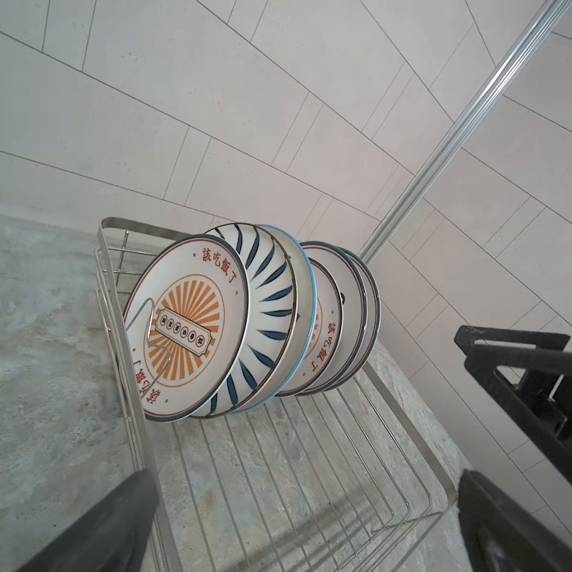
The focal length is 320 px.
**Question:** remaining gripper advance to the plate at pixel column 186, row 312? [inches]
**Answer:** 9.3

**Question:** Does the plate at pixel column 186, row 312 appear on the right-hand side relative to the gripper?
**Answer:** no

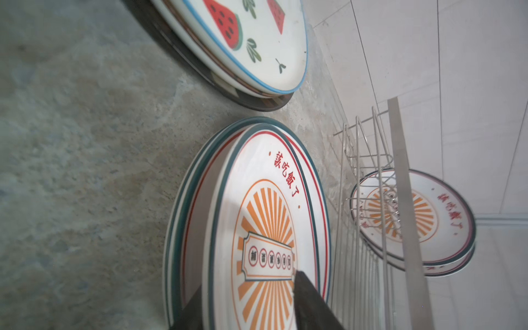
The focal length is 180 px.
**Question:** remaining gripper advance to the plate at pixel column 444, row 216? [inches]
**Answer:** 7.6

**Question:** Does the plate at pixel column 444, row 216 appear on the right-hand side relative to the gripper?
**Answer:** yes

